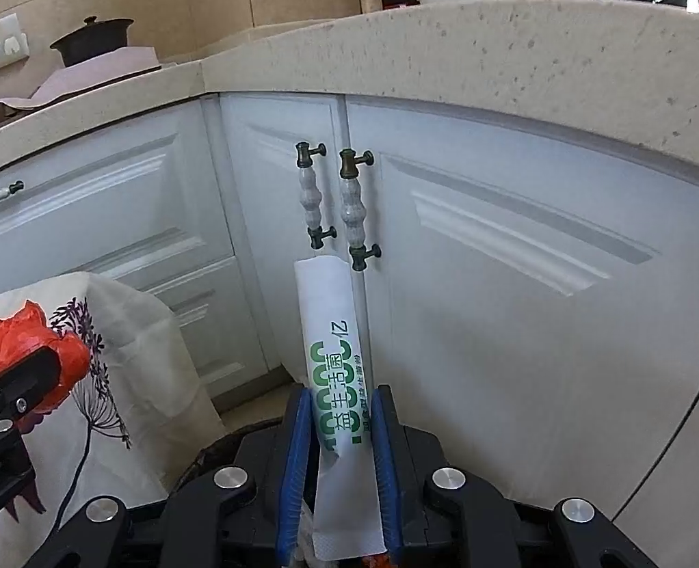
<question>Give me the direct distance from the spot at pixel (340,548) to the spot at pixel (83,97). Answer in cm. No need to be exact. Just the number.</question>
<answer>70</answer>
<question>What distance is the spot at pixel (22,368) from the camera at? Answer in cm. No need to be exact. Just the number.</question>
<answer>12</answer>
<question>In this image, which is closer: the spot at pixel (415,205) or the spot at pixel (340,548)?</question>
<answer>spot at pixel (340,548)</answer>
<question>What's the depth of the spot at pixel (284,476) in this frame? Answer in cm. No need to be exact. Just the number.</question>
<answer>8</answer>
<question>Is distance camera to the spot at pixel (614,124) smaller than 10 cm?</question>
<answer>No.</answer>
